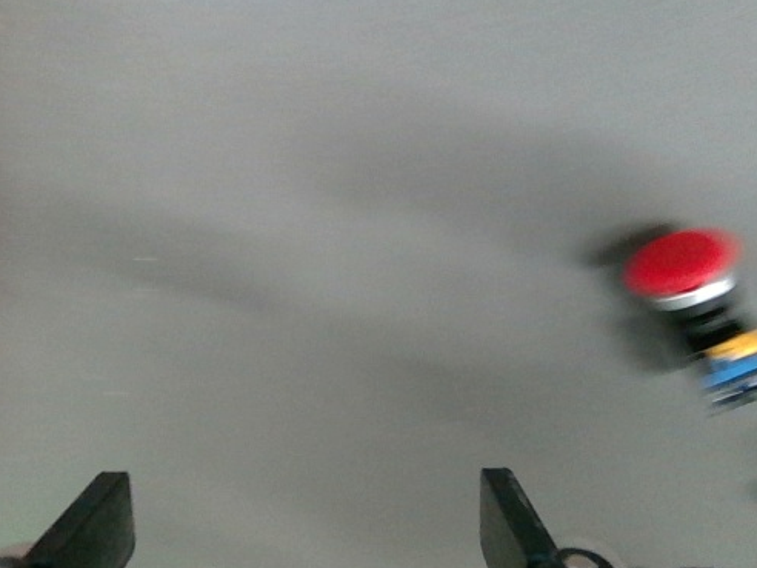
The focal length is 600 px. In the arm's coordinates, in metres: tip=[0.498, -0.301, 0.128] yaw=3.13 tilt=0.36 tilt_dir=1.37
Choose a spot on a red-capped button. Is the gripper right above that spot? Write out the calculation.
Red-capped button: at (677, 262)
Spot straight below the gripper: (344, 291)
Error right in the picture ≈ 0.138 m
Error up in the picture ≈ 0.029 m
Picture right, in the arm's axes = (cos(yaw), sin(yaw)) = (cos(3.13), sin(3.13)) = (-1.000, 0.012)
Picture up, in the arm's axes = (-sin(yaw), cos(yaw)) = (-0.012, -1.000)
Move = error right × picture right + error up × picture up = 0.138 × (-1.000, 0.012) + 0.029 × (-0.012, -1.000) = (-0.138, -0.027) m
Goal = tip + move = (0.498, -0.301) + (-0.138, -0.027) = (0.360, -0.328) m
Length of the move = √((-0.138)² + (-0.027)²) = 0.141 m
Lined up (within 0.02 m)? 0.141 ≥ 0.02, so no
